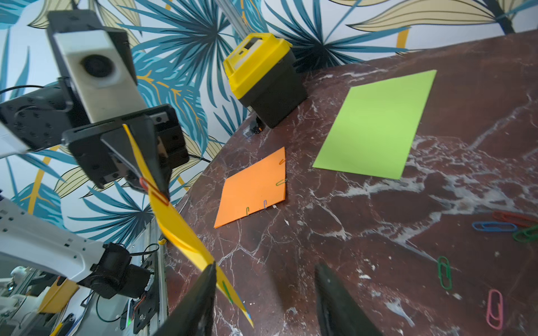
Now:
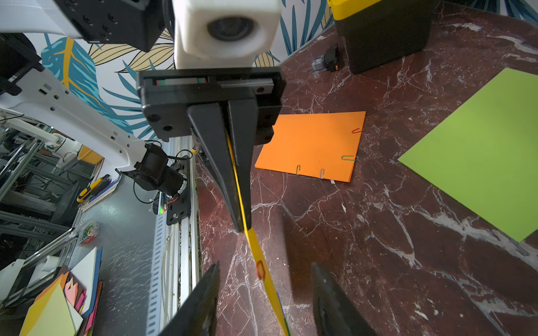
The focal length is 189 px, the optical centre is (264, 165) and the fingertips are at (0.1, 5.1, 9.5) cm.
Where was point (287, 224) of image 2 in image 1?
[247, 263]
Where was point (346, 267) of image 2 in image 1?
[300, 272]
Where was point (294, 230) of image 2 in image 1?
[253, 264]
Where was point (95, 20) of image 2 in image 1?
[39, 132]
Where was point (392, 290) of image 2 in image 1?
[338, 269]
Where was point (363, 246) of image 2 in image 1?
[307, 245]
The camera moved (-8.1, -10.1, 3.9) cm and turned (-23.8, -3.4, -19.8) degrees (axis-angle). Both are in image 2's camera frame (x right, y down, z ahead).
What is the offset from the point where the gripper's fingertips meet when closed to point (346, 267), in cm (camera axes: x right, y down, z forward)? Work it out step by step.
Match in image 1: (300, 272)
Lens distortion: small
With the camera's turn undone = (300, 272) rotated by (23.8, 3.4, 19.8) degrees = (285, 192)
Disparity in y = 192 - 267 = -75 px
Pixels from centre = 192 - 165 = 27 px
Depth = (focal length * move down - pixels from centre * move ahead) / disparity = (189 * (-10.1) - 27 * 3.9) / (-75) = (-1908.9 - 105.3) / (-75) = -2014.2 / (-75) = 26.9 cm
Right of the camera ≈ 11.7 cm
Down from the camera ≈ 13.6 cm
Offset = (right, down, depth) - fingertips = (11.7, 13.6, 26.9) - (0.1, 5.1, 9.5) = (11.6, 8.5, 17.4) cm
Between the fingers? no
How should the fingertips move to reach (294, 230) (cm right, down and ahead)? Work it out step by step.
Match in image 1: (253, 264)
Lens distortion: small
With the camera's turn undone = (253, 264) rotated by (23.8, 3.4, 19.8) degrees = (248, 172)
Disparity in y = 172 - 230 = -58 px
Pixels from centre = 172 - 165 = 7 px
Depth = (focal length * move down - pixels from centre * move ahead) / disparity = (189 * (-10.1) - 7 * 3.9) / (-58) = (-1908.9 - 27.3) / (-58) = -1936.2 / (-58) = 33.4 cm
Right of the camera ≈ 5.3 cm
Down from the camera ≈ 10.7 cm
Offset = (right, down, depth) - fingertips = (5.3, 10.7, 33.4) - (0.1, 5.1, 9.5) = (5.2, 5.6, 23.9) cm
Between the fingers? no
